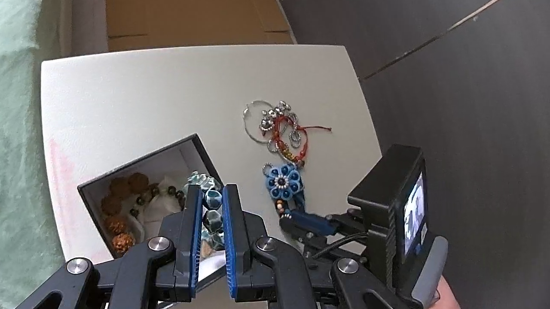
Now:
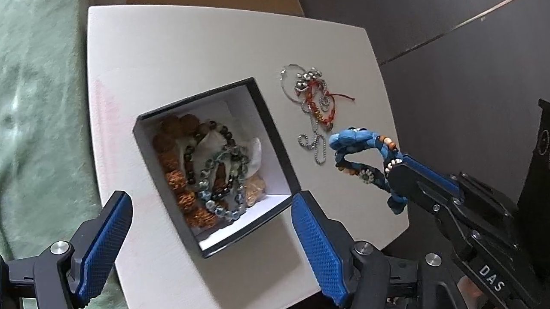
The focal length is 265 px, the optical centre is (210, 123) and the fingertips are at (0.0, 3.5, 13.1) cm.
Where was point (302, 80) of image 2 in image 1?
[267, 118]
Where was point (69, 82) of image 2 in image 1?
[27, 142]
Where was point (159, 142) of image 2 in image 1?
[106, 205]
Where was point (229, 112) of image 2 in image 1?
[185, 164]
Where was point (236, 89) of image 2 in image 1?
[183, 144]
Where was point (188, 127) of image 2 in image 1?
[137, 187]
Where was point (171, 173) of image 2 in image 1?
[118, 236]
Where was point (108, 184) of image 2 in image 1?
[68, 240]
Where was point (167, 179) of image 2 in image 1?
[114, 242]
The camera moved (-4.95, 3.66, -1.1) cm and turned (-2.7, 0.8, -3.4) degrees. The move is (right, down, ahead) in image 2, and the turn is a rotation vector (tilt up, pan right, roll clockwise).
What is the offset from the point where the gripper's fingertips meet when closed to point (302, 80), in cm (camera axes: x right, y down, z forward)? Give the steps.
Match in image 1: (267, 118)
Lens distortion: too large to triangulate
Estimated depth ≈ 30.9 cm
Right of the camera ≈ 11.3 cm
Down from the camera ≈ -5.3 cm
From the fingertips = (right, down, depth) - fingertips = (11.3, -5.3, 30.9) - (0.0, 3.5, 13.1) = (11.3, -8.8, 17.8) cm
Between the fingers? no
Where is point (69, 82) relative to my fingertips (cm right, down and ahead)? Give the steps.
Match in image 1: (27, 142)
Lens distortion: too large to triangulate
Estimated depth ≈ 22.0 cm
Right of the camera ≈ -13.1 cm
Down from the camera ≈ -3.9 cm
From the fingertips = (right, down, depth) - fingertips = (-13.1, -3.9, 22.0) - (0.0, 3.5, 13.1) = (-13.1, -7.4, 8.9) cm
Between the fingers? no
